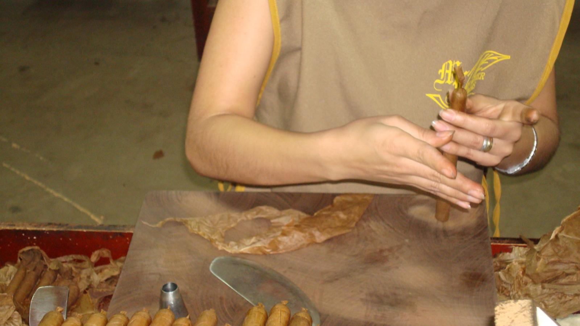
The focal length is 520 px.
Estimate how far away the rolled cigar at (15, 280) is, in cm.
104.5
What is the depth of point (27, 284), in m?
1.042
